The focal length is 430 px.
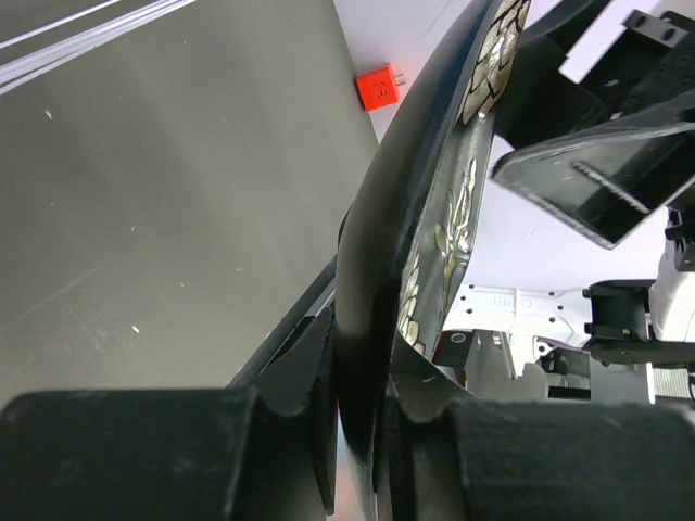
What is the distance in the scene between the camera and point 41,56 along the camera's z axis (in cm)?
32.2

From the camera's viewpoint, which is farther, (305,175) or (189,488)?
(305,175)

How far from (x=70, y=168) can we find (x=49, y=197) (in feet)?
0.096

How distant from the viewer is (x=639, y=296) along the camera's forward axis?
0.509 m

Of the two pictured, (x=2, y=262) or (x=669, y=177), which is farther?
(x=2, y=262)

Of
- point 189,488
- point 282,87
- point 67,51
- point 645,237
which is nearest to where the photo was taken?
point 189,488

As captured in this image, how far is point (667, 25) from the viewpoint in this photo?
0.217 m

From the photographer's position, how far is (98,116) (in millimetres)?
357

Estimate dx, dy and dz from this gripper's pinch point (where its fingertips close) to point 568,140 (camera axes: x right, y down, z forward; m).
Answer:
(0.090, -0.070, 0.029)

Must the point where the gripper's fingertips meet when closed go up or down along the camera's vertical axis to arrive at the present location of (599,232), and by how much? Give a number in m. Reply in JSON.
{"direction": "up", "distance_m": 0.033}

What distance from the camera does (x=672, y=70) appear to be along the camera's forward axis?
0.204 meters

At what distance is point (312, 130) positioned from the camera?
2.038 ft

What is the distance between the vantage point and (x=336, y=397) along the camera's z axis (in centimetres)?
11.3

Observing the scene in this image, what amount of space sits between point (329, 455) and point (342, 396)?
0.016m

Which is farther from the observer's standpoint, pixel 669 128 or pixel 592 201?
pixel 592 201

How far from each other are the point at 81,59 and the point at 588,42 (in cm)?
62.2

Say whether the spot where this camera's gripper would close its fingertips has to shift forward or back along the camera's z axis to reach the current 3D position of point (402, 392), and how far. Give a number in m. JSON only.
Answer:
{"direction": "back", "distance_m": 0.074}

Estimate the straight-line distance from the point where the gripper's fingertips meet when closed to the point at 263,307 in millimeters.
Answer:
385

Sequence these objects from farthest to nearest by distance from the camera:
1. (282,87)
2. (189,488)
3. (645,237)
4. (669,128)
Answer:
(645,237), (282,87), (669,128), (189,488)

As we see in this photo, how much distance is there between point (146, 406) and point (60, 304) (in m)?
0.360

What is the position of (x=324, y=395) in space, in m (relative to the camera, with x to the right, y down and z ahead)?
(-0.006, 0.027, 0.086)

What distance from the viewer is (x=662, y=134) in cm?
17.5

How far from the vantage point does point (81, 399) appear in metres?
0.034

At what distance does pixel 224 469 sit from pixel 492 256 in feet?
2.816

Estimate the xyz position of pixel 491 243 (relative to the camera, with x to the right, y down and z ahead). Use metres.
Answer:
(0.271, -0.034, 0.830)

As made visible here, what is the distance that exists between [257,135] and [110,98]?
0.604ft

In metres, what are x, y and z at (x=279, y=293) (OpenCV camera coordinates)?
(-0.094, 0.041, 0.544)
